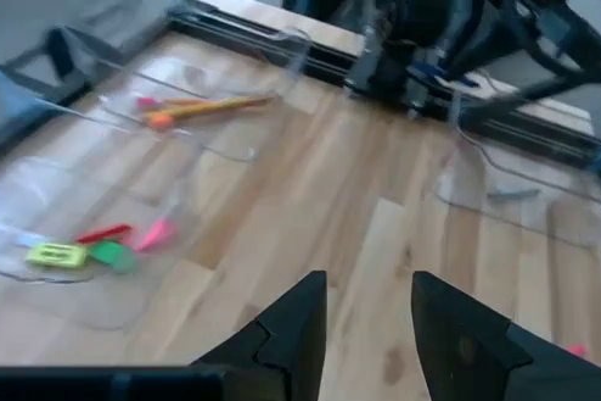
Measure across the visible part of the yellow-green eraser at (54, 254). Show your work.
Physical size ≈ 5.5 cm
Edge pixels: (29, 252), (86, 258)
Apparent size = √((86 - 29)² + (258 - 252)²) = 57 px
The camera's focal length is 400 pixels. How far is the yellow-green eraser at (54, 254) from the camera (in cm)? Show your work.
Distance from the camera = focal length · physical size / apparent size = 400 · 5.5 / 57 = 38.6 cm
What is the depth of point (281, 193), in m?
0.477
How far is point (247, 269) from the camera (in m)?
0.405
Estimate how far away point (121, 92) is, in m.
0.539
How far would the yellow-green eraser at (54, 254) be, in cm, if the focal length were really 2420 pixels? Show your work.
Distance from the camera = focal length · physical size / apparent size = 2420 · 5.5 / 57 = 233.5 cm
